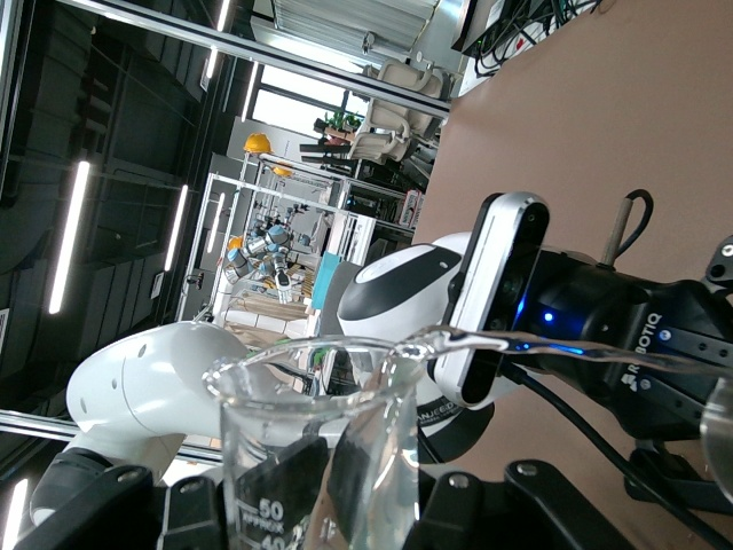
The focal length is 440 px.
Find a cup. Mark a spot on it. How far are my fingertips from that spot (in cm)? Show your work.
Where the fingertips would meet: pixel (340, 438), depth ≈ 16.4 cm
Cup: pixel (315, 442), depth ≈ 9.7 cm
Ahead = object depth - fingertip depth = 9.7 - 16.4 = -6.7 cm
Right of the fingertips ≈ -0.1 cm
Down from the fingertips ≈ -2.3 cm
Straight-line distance = sqrt(ahead^2 + right^2 + down^2) = sqrt((-6.7)^2 + (-0.1)^2 + (-2.3)^2) = 7.1 cm
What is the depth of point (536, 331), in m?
0.234
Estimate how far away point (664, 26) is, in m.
0.481
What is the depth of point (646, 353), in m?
0.193
